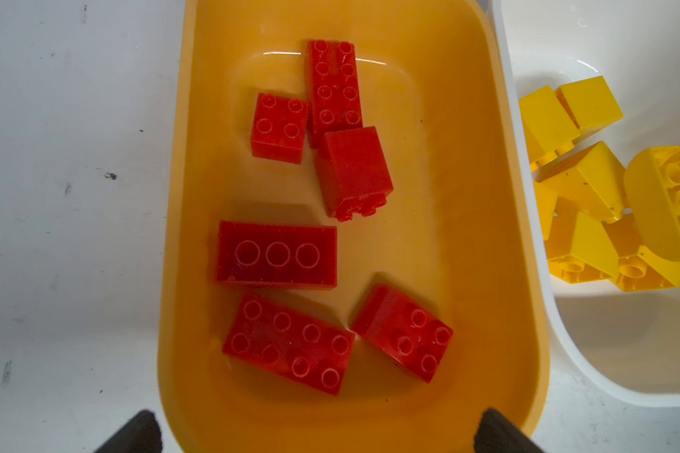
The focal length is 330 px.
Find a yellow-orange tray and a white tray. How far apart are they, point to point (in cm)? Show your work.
Yellow-orange tray: pixel (448, 25), depth ≈ 19.7 cm
White tray: pixel (662, 356), depth ≈ 20.2 cm
Gap across the image ≈ 22.9 cm
Depth gap = 20.2 - 19.7 = 0.5 cm
Straight-line distance = sqrt(gap across the image^2 + depth gap^2) = sqrt(22.9^2 + 0.5^2) = 22.9 cm
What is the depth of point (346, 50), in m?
0.21
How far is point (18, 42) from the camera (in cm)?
20.7
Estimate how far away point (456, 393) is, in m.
0.17
